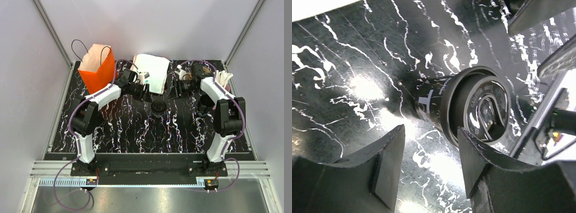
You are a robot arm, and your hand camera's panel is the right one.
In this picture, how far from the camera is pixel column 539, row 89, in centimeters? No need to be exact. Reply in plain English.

In camera coordinates, pixel column 539, row 89 has a depth of 43 cm.

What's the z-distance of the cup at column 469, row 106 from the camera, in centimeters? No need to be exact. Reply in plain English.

In camera coordinates, the cup at column 469, row 106 has a depth of 16 cm.

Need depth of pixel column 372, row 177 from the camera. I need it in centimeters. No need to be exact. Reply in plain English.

The picture puts pixel column 372, row 177 at a depth of 7 cm.

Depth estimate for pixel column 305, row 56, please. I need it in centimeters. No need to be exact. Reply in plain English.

The camera sees pixel column 305, row 56 at a depth of 17 cm.

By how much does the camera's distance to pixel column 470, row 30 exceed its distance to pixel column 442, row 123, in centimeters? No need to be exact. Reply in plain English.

Pixel column 470, row 30 is farther from the camera than pixel column 442, row 123 by 12 cm.

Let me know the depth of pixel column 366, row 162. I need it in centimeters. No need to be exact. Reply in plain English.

Pixel column 366, row 162 has a depth from the camera of 7 cm.

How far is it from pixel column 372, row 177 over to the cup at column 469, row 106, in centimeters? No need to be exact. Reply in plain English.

Taking depth into account, pixel column 372, row 177 and the cup at column 469, row 106 are 11 cm apart.

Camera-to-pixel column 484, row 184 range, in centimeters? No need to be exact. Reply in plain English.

The distance between the lens and pixel column 484, row 184 is 8 cm.

